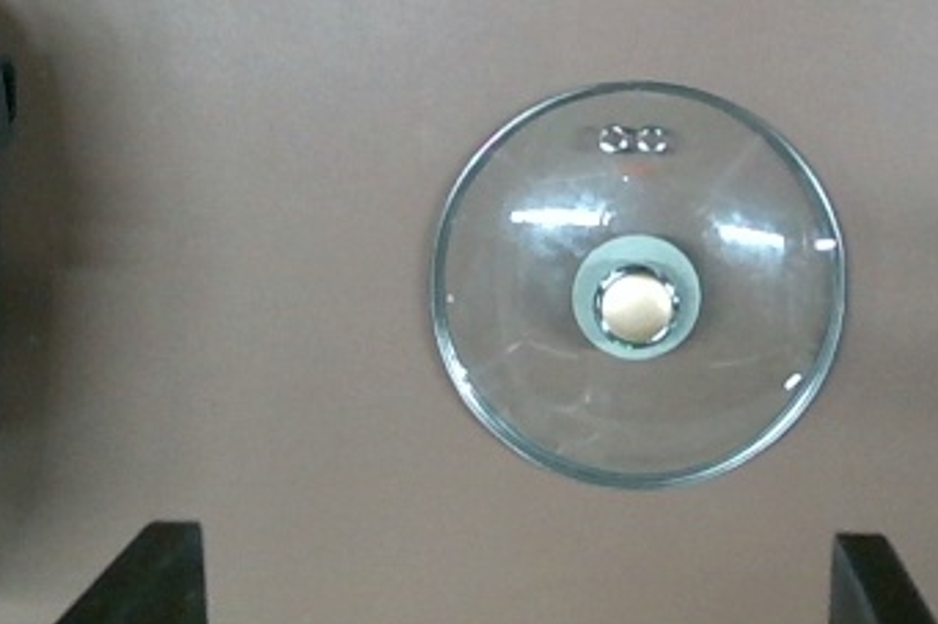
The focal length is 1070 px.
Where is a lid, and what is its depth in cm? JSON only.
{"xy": [639, 287], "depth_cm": 56.6}
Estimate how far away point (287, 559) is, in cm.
64.8
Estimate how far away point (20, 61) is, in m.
0.619
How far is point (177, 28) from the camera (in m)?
0.616
